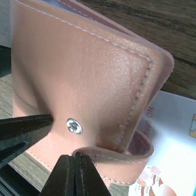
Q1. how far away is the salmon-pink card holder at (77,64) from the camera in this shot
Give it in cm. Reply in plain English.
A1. The salmon-pink card holder at (77,64) sits 9 centimeters from the camera.

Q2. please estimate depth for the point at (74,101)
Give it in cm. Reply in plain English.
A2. The z-distance from the camera to the point at (74,101) is 10 centimeters.

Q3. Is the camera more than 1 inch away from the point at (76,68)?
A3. yep

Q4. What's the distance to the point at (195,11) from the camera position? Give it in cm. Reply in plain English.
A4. The point at (195,11) sits 7 centimeters from the camera.

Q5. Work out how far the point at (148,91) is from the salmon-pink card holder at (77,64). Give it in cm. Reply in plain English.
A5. Going straight from the point at (148,91) to the salmon-pink card holder at (77,64) covers 3 centimeters.

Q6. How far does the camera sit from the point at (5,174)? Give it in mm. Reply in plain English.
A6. Relative to the camera, the point at (5,174) sits at a depth of 260 millimeters.

